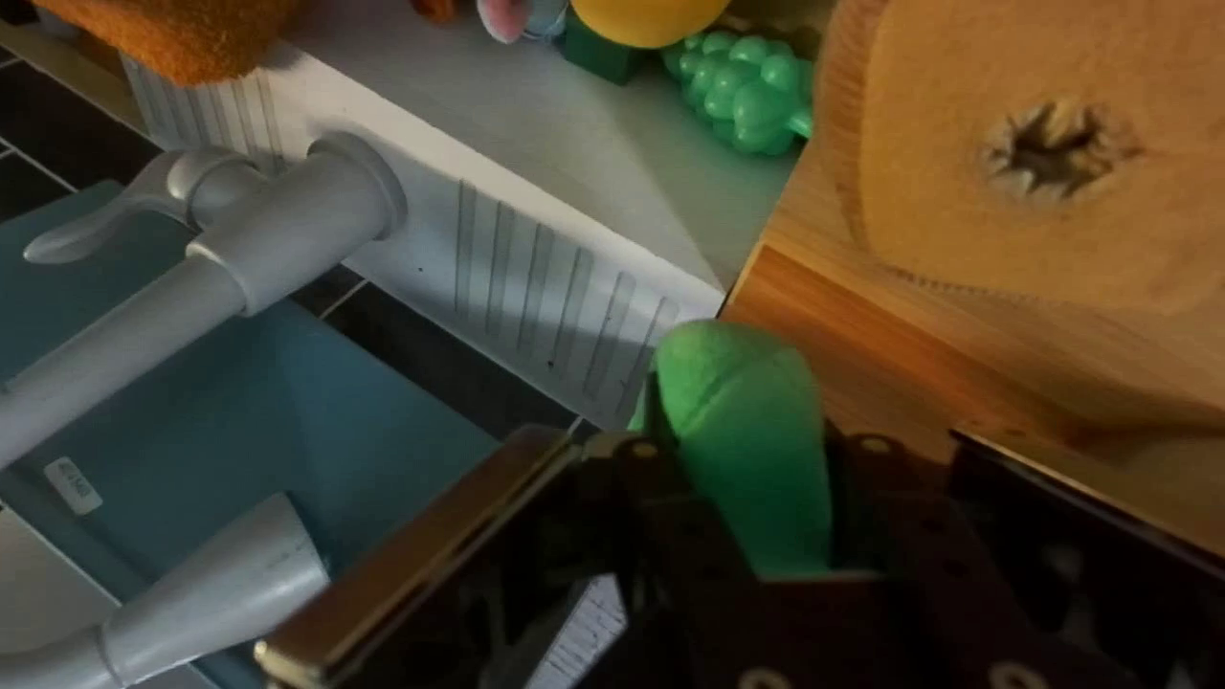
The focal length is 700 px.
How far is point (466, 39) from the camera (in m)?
0.306
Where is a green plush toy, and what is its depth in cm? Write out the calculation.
Location: (738, 388)
Edge pixels: (682, 462), (822, 436)
Apparent span = √((822 - 682)² + (462 - 436)²) = 142 px
Physical span ≈ 2.6 cm
Distance from the camera = focal length · physical span / apparent span = 700 · 2.6 / 142 = 12.8 cm
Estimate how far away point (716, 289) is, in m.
0.240
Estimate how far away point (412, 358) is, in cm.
34.5
